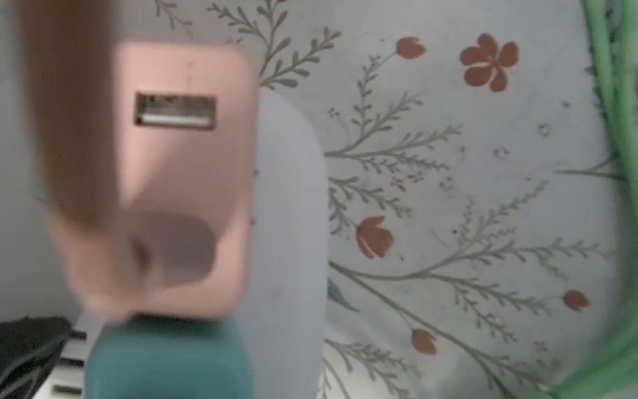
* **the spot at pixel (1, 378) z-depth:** 68 millimeters.
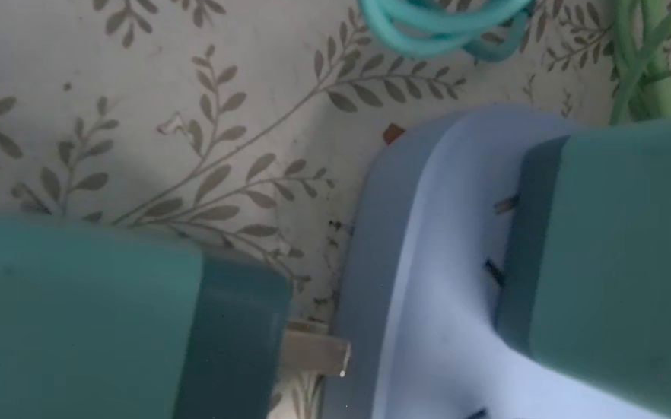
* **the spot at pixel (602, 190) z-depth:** 78 millimeters.
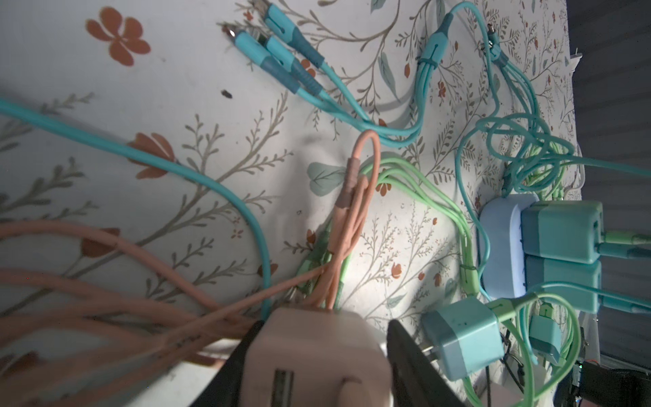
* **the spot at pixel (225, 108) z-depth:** 101 millimeters.
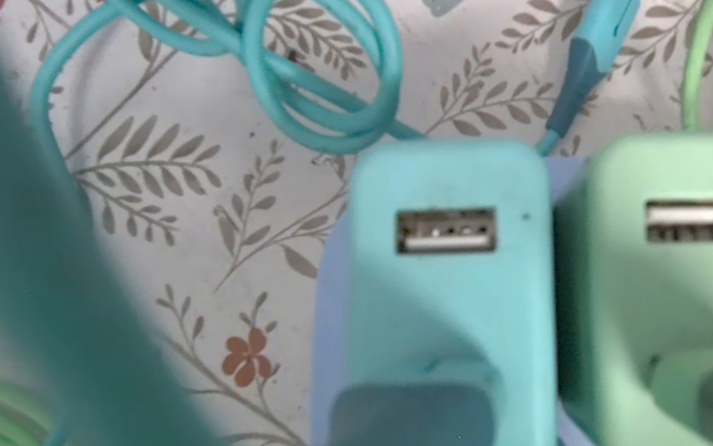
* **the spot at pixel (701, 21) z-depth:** 131 millimeters.
